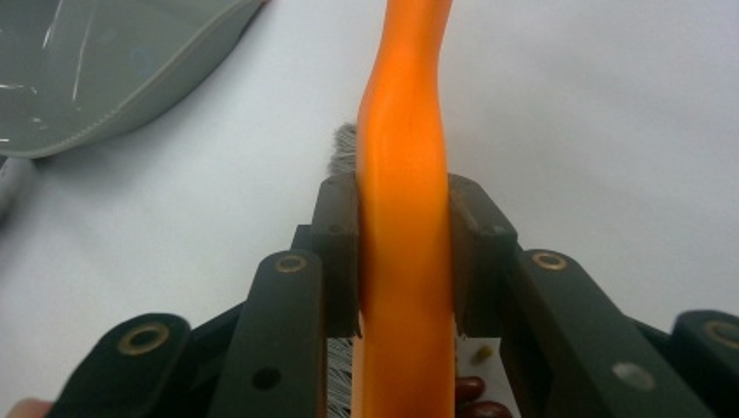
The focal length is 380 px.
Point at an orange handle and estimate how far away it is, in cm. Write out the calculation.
Position in the image: (403, 356)
Edges: (361, 208), (447, 208)
Size in the image = 447 - 361 = 86 px
Real size ≈ 1.9 cm
Distance from the camera = focal length · real size / size in the image = 380 · 1.9 / 86 = 8.4 cm
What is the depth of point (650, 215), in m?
0.118
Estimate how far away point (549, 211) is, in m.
0.128
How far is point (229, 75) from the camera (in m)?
0.190
